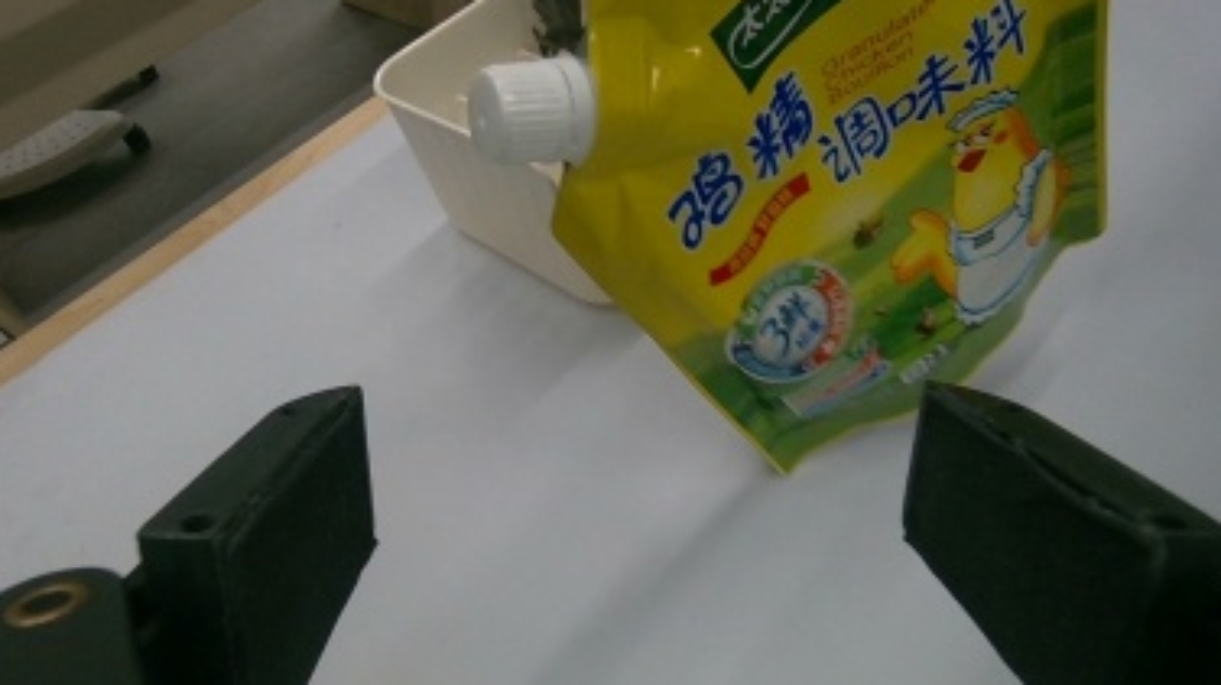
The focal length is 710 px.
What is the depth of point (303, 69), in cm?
176.1
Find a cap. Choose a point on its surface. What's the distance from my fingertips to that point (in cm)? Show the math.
Where the fingertips would meet: at (626, 430), depth ≈ 11.4 cm
Cap: at (527, 105), depth ≈ 13.7 cm
Forward = object depth − fingertip depth = 13.7 − 11.4 = 2.3 cm
Right of the fingertips ≈ -1.7 cm
Down from the fingertips ≈ -6.2 cm
Total distance = √(forward² + right² + down²) = √(2.3² + (-1.7)² + (-6.2)²) = 6.8 cm
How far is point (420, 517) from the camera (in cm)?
29.2
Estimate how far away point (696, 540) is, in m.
0.27
